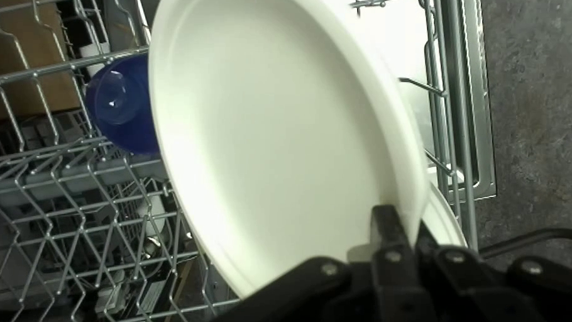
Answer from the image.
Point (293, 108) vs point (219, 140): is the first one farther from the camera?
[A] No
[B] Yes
A
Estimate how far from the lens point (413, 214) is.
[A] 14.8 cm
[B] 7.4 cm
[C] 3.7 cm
A
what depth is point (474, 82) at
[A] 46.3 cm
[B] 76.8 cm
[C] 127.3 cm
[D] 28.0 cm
B
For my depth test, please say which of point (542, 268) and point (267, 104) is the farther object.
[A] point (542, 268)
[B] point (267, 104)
B
